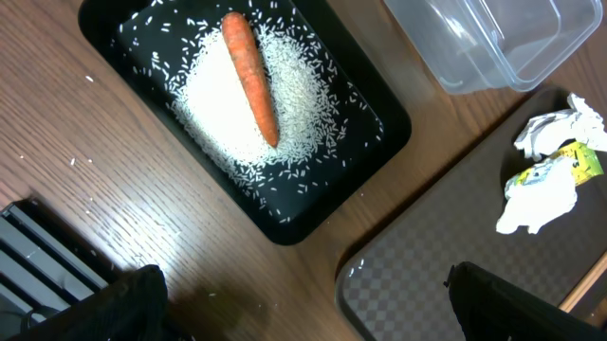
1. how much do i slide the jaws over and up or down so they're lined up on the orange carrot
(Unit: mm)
The offset is 61 mm to the left and 58 mm up.
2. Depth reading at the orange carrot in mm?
It's roughly 281 mm from the lens.
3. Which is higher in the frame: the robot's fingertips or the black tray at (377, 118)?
The black tray at (377, 118) is higher in the frame.
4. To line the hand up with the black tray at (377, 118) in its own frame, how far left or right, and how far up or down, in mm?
In the gripper's frame, pointing the fingers straight at the black tray at (377, 118) calls for a shift of 80 mm to the right and 27 mm down.
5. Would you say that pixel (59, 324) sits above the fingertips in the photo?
No.
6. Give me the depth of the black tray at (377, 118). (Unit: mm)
Depth: 344 mm.
